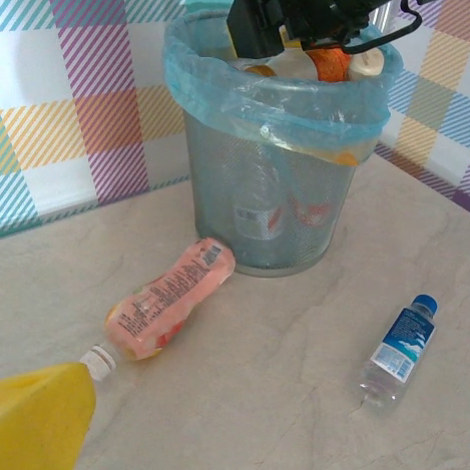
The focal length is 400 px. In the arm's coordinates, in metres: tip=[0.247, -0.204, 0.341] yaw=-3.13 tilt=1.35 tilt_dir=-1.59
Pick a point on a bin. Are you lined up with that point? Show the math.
Bin: pixel (273, 223)
Spot straight below the gripper: below the image
Error right in the image ≈ 0.010 m
Error up in the image ≈ 0.341 m
Image right, in the arm's axes = (cos(yaw), sin(yaw)) = (cos(-3.13), sin(-3.13)) = (-1.000, -0.012)
Image up, in the arm's axes = (-sin(yaw), cos(yaw)) = (0.012, -1.000)
Move = error right × image right + error up × image up = 0.010 × (-1.000, -0.012) + 0.341 × (0.012, -1.000) = (-0.006, -0.341) m
Goal = tip + move = (0.247, -0.204) + (-0.006, -0.341) = (0.241, -0.545) m
Length of the move = √((-0.006)² + (-0.341)²) = 0.341 m
Lined up (within 0.02 m)? 0.341 ≥ 0.02, so no
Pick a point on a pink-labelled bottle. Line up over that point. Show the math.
Pink-labelled bottle: pixel (167, 299)
Spot straight below the gripper: below the image
Error right in the image ≈ -0.099 m
Error up in the image ≈ 0.240 m
Image right, in the arm's axes = (cos(yaw), sin(yaw)) = (cos(-3.13), sin(-3.13)) = (-1.000, -0.012)
Image up, in the arm's axes = (-sin(yaw), cos(yaw)) = (0.012, -1.000)
Move = error right × image right + error up × image up = -0.099 × (-1.000, -0.012) + 0.240 × (0.012, -1.000) = (0.102, -0.239) m
Goal = tip + move = (0.247, -0.204) + (0.102, -0.239) = (0.349, -0.443) m
Length of the move = √(0.102² + (-0.239)²) = 0.260 m
Lined up before moving (within 0.02 m)? 0.260 ≥ 0.02, so no
